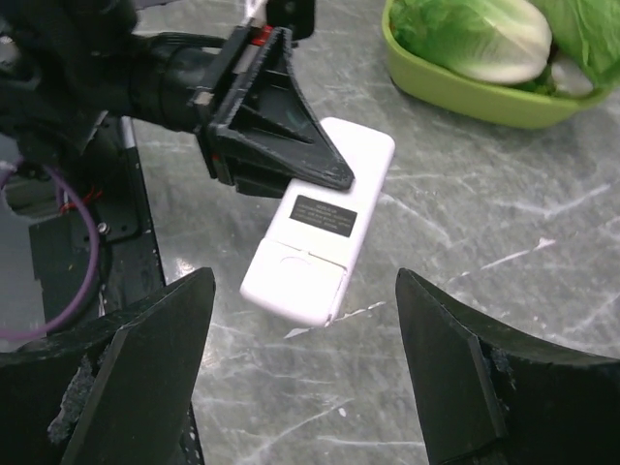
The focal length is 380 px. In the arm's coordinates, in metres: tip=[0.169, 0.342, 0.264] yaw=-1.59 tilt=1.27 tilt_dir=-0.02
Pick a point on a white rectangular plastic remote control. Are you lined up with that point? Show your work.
White rectangular plastic remote control: at (297, 276)
Where the gripper would land, going straight down: (306, 306)
Offset right in the picture ≈ -0.005 m
Offset up in the picture ≈ 0.017 m
Picture right, in the arm's axes = (cos(yaw), sin(yaw)) = (cos(-1.59), sin(-1.59)) = (-0.019, -1.000)
Picture up, in the arm's axes = (-sin(yaw), cos(yaw)) = (1.000, -0.019)
Move = offset right × picture right + offset up × picture up = -0.005 × (-0.019, -1.000) + 0.017 × (1.000, -0.019) = (0.017, 0.005) m
New position = tip + move = (0.169, 0.342) + (0.017, 0.005) = (0.186, 0.347) m
Distance to move = √(0.017² + 0.005²) = 0.018 m
Lined up (within 0.02 m)? 0.018 < 0.02, so yes
